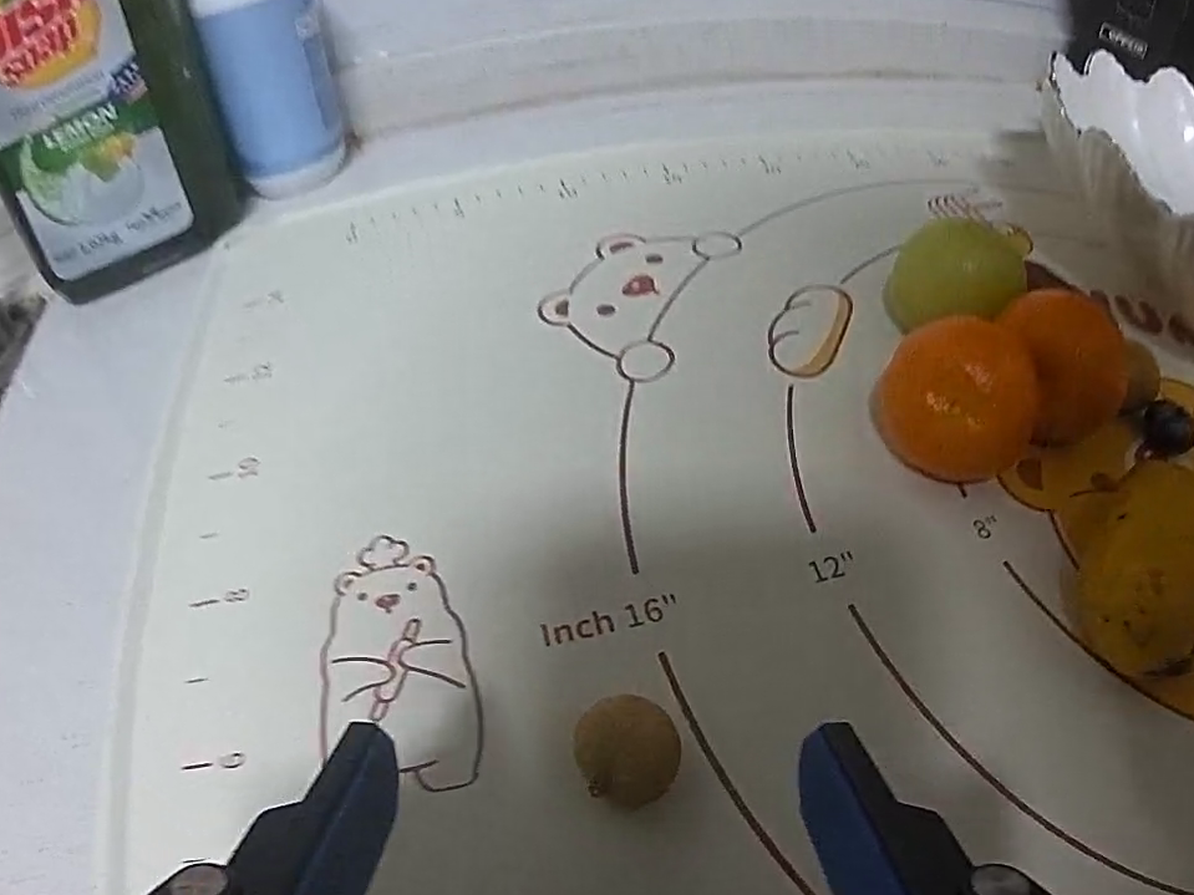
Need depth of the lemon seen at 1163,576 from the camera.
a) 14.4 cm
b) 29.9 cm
a
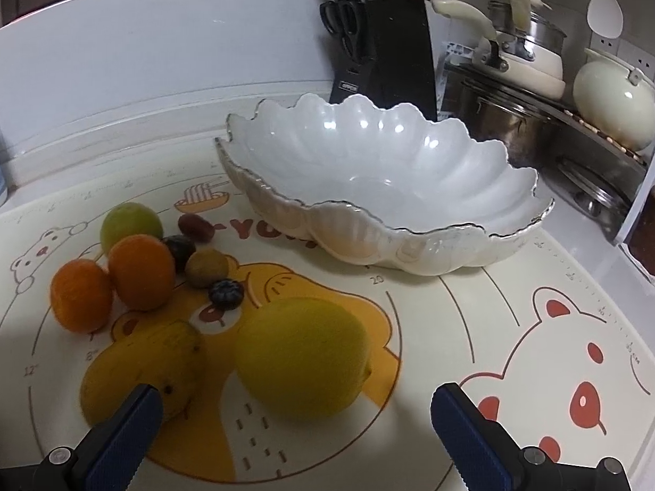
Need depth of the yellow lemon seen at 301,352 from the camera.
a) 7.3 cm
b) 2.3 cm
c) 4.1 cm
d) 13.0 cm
d
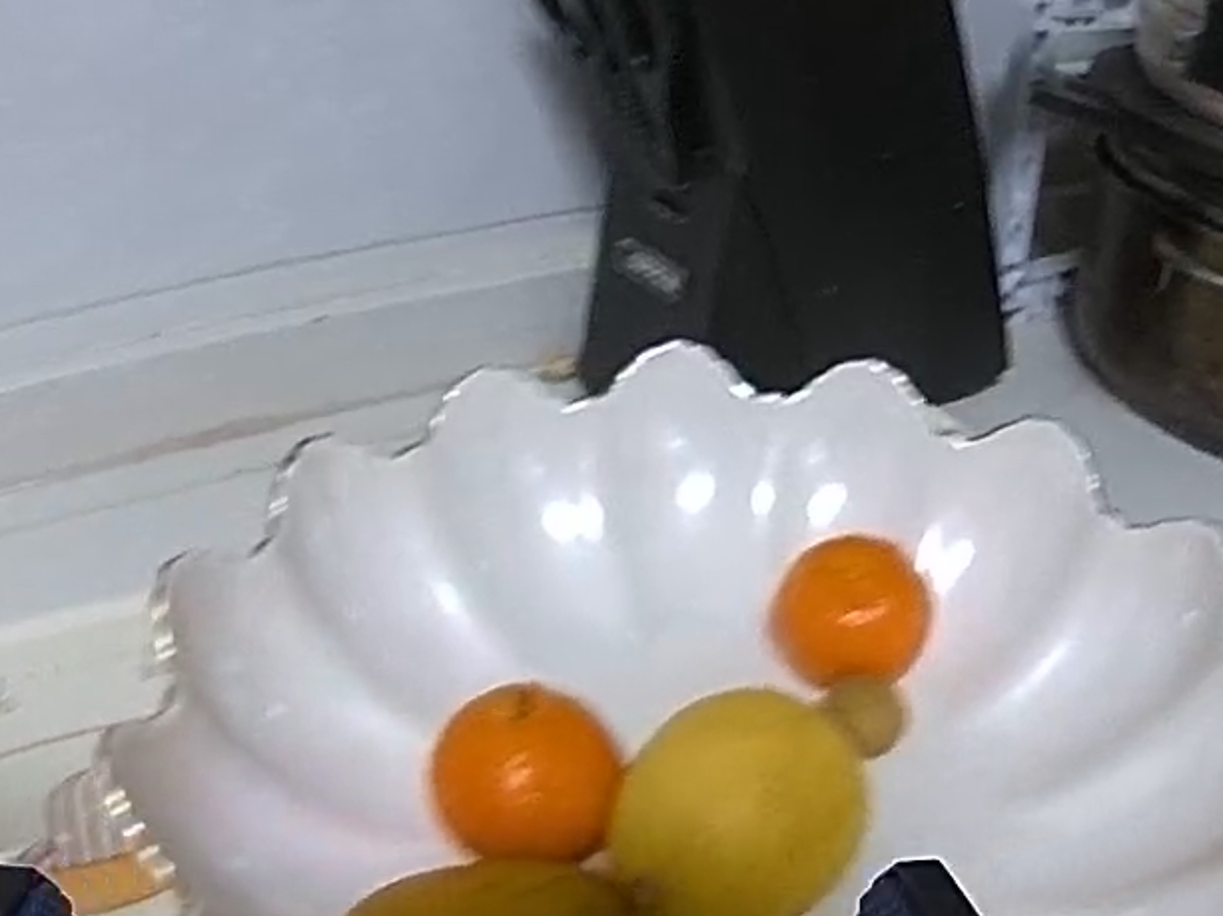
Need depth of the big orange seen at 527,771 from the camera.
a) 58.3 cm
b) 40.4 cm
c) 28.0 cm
c
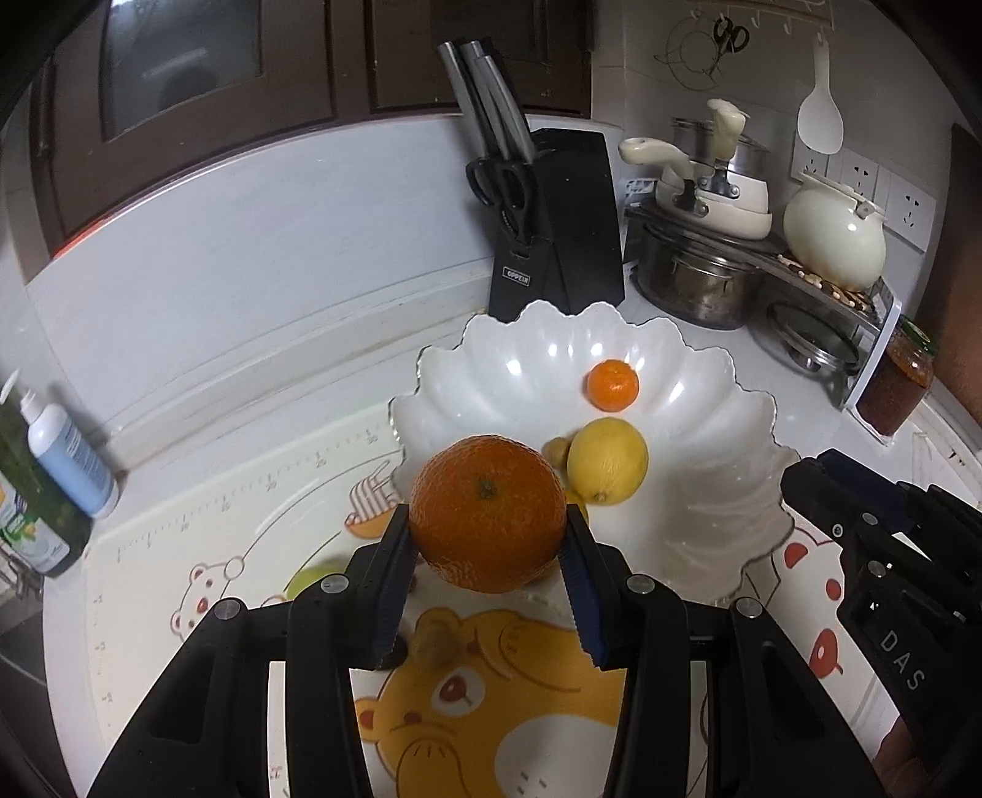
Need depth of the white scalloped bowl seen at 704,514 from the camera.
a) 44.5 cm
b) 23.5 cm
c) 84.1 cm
b
